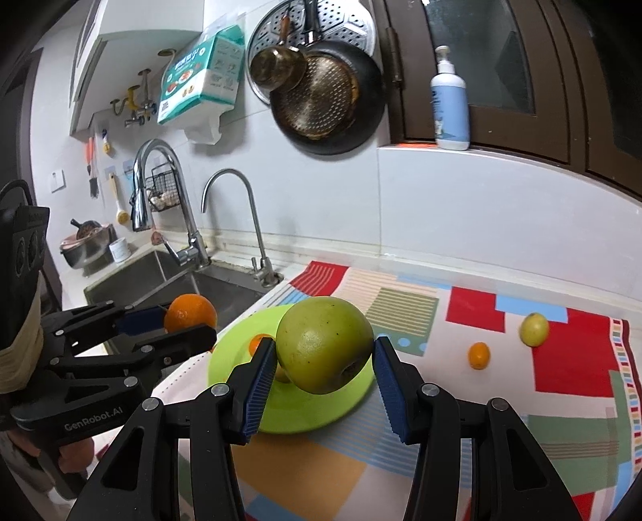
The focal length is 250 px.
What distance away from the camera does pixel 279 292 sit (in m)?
0.442

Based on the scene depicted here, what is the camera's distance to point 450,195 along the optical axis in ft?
1.159

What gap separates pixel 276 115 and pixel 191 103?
189 millimetres

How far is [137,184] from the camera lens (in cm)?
35.3

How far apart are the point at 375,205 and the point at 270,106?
28.6 cm

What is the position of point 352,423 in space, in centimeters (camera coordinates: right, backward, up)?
(3.0, -22.8, -15.7)

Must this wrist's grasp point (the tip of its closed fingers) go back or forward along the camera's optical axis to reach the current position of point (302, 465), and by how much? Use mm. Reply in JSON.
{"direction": "forward", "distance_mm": 60}

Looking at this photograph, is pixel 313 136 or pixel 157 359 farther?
pixel 313 136

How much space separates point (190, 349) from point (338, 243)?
417 mm

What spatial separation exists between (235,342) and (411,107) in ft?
1.652

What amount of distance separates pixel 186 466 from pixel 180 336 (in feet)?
0.623

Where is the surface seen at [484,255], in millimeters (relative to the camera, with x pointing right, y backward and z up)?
(280, -368, 35)

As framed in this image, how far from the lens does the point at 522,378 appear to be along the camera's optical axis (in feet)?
0.743

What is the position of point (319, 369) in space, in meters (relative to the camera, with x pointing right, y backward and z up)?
(-0.002, -0.098, -0.039)

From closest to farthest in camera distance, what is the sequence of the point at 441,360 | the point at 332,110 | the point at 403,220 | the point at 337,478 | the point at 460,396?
the point at 337,478
the point at 460,396
the point at 441,360
the point at 332,110
the point at 403,220

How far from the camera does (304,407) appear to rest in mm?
242

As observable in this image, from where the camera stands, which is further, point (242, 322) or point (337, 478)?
point (242, 322)

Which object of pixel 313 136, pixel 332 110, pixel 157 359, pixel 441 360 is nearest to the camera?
pixel 157 359

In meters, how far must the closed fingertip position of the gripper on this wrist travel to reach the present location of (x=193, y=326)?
0.082

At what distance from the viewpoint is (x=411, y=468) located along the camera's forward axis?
17.2 centimetres

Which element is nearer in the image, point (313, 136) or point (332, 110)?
point (332, 110)

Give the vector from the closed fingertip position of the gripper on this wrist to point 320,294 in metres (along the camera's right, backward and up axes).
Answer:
(-0.008, -0.320, 0.003)

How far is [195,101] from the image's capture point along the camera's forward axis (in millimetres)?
352

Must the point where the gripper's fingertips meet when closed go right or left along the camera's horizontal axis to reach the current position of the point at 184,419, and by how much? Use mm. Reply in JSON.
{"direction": "left", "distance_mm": 48}

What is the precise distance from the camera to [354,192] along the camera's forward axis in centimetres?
44.0

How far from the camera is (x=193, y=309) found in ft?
0.475

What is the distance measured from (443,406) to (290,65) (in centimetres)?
44.8
